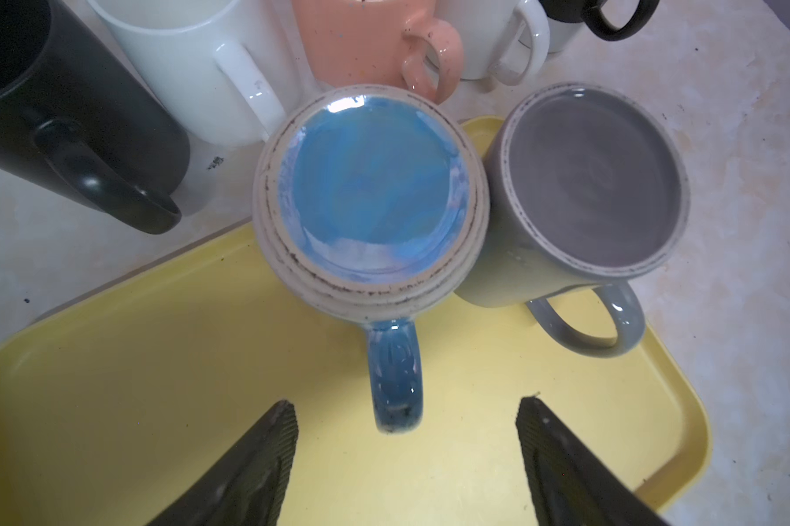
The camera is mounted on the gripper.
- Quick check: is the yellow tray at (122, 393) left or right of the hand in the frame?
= left
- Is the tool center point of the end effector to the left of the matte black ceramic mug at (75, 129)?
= Nope
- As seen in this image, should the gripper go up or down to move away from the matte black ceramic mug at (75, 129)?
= down
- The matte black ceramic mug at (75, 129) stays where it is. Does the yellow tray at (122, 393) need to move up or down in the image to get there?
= up
